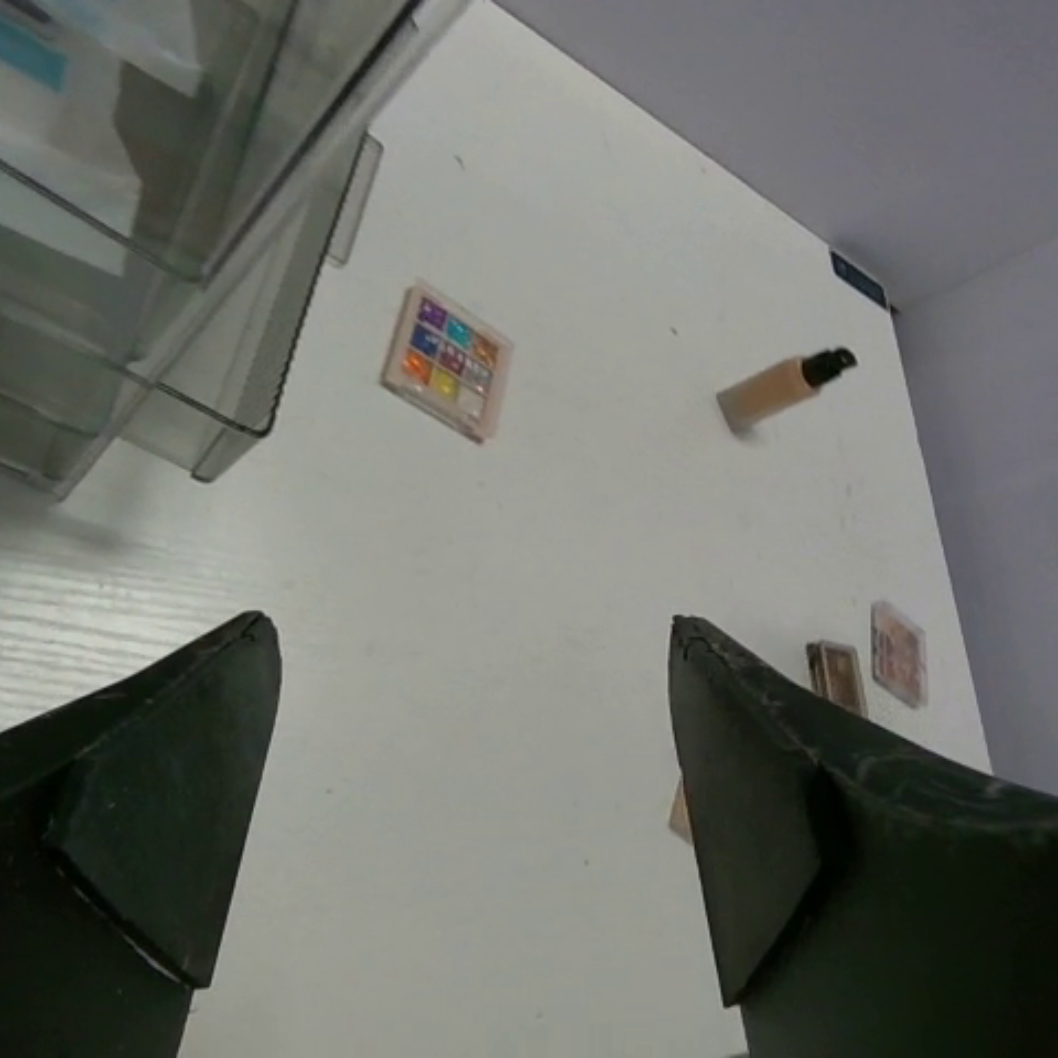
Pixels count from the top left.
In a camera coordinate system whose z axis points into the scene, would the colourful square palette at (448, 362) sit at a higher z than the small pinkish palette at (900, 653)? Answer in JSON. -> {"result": "no"}
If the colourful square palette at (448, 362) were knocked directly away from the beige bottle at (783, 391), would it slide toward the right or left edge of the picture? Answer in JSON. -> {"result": "left"}
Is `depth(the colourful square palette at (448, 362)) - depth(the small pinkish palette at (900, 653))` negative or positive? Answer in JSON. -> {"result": "negative"}
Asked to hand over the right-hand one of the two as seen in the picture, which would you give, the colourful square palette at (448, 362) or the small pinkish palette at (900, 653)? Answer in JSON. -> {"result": "the small pinkish palette"}
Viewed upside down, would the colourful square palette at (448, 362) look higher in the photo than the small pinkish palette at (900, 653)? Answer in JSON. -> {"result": "no"}
